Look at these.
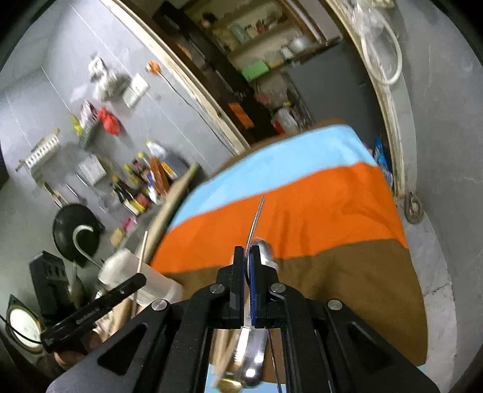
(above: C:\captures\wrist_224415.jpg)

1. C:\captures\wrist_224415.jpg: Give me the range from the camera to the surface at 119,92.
0.621 metres
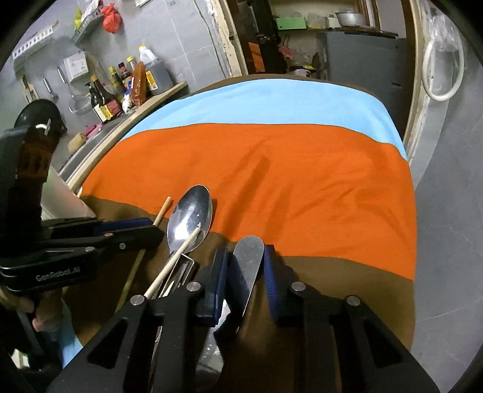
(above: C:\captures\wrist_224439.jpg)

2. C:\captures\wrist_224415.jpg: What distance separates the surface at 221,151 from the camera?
0.855 metres
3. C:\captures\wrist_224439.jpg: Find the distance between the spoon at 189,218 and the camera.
0.138 metres
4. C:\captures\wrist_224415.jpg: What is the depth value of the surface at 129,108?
0.720 metres
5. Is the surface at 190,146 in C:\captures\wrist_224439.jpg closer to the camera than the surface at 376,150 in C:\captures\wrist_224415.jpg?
Yes
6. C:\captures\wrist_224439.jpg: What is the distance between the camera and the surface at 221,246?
0.127 metres
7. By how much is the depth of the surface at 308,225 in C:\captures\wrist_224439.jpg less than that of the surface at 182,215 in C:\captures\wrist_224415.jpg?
0.389 metres
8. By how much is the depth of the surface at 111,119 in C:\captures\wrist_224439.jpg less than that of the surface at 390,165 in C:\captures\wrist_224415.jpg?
0.164 metres
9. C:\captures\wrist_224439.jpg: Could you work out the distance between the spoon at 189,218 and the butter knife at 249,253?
0.053 metres
